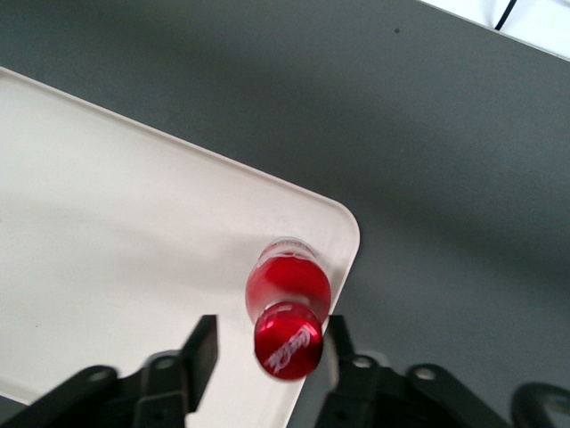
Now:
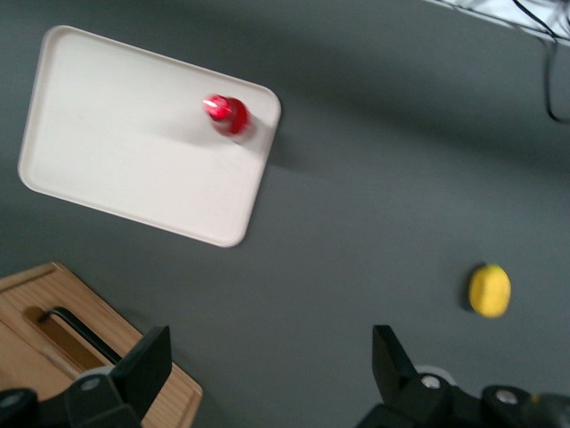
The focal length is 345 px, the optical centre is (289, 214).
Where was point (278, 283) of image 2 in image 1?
out of view
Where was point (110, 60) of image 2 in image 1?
[71, 130]
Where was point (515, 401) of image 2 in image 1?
on the gripper
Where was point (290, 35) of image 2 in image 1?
[388, 114]
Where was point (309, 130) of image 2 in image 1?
[408, 277]
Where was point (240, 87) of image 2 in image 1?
[294, 195]
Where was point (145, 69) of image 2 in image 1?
[131, 152]
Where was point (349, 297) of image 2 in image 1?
out of view
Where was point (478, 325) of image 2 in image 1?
out of view
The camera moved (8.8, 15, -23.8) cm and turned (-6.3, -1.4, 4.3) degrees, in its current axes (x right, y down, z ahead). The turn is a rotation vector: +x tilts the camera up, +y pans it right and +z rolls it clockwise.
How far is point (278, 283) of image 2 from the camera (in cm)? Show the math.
Match in image 1: out of view, so can't triangulate
Estimated depth ≈ 58.8 cm
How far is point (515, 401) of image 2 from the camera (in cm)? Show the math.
Match in image 1: it moves with the camera, so can't triangulate
Estimated depth ≈ 8.4 cm
